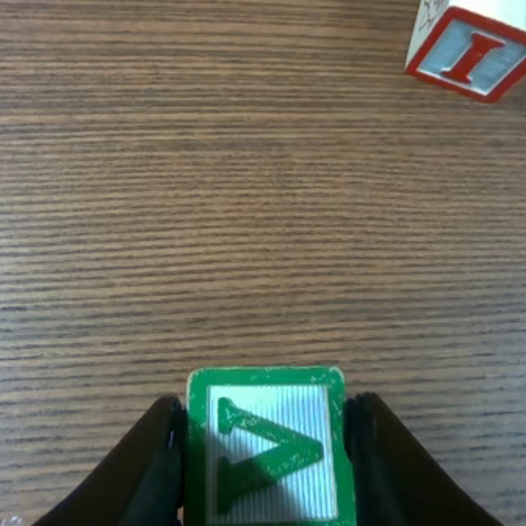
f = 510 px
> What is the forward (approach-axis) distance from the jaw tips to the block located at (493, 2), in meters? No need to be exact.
0.07 meters
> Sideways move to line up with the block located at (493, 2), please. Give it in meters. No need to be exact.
0.06 meters right
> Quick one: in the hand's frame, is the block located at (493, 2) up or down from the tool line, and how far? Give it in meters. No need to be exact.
0.07 meters up
